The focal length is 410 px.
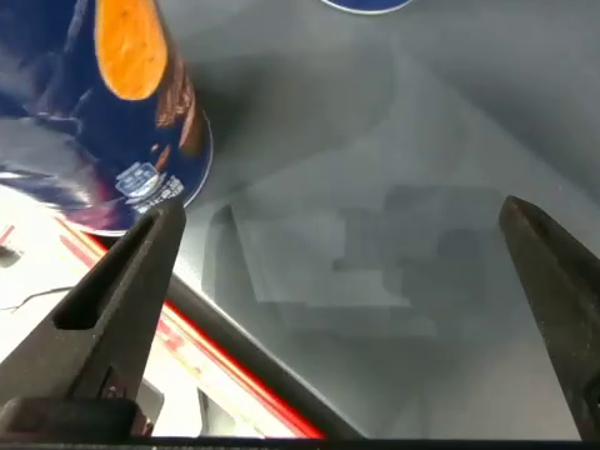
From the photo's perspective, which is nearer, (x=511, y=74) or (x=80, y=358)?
(x=80, y=358)

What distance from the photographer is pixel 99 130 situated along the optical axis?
95 mm

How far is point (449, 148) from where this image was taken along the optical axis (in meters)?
0.181

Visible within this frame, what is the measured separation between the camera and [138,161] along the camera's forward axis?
0.380 ft

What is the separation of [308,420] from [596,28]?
9.12 inches

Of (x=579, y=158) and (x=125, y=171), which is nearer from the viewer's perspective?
(x=125, y=171)

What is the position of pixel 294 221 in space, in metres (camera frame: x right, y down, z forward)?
(-0.002, -0.001, 0.167)

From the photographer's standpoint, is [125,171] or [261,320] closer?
[125,171]

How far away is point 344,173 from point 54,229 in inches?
4.38

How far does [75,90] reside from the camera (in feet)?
0.269

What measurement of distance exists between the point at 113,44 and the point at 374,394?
0.456 feet

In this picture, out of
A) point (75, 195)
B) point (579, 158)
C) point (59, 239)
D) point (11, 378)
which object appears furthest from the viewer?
point (579, 158)

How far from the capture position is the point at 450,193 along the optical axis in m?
0.176

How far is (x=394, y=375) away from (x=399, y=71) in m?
0.132

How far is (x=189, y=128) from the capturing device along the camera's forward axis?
136mm

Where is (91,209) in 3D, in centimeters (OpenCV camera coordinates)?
(-6.2, -0.5, 12.4)

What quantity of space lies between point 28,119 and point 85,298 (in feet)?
0.121

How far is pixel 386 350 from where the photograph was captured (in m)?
0.158

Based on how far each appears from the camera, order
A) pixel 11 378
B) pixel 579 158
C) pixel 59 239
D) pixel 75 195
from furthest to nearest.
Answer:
pixel 579 158, pixel 59 239, pixel 75 195, pixel 11 378

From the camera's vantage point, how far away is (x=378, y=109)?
183 mm

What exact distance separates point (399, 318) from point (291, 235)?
5.4 cm

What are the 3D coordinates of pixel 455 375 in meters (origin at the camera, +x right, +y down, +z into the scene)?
(0.061, 0.059, 0.159)

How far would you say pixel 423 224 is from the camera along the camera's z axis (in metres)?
0.172
